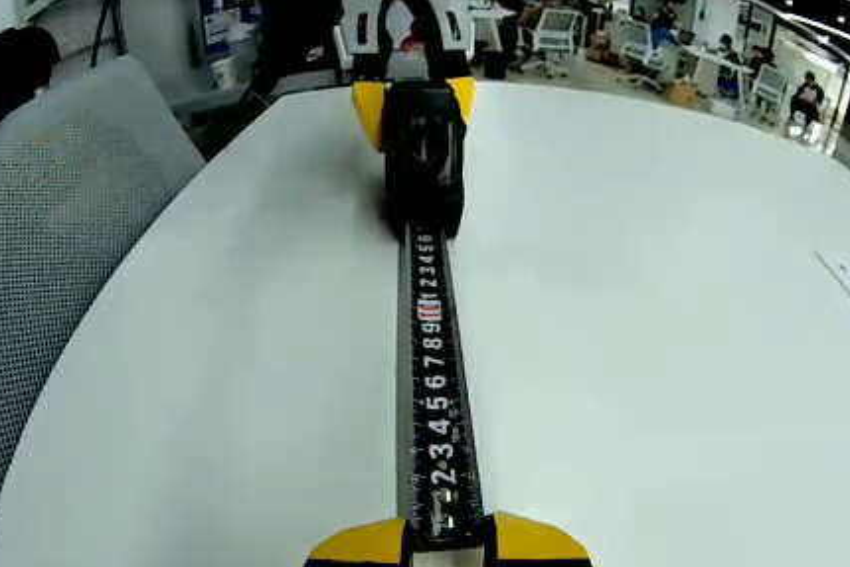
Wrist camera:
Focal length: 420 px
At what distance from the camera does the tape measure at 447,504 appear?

120 mm

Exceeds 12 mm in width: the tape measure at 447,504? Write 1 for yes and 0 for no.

1

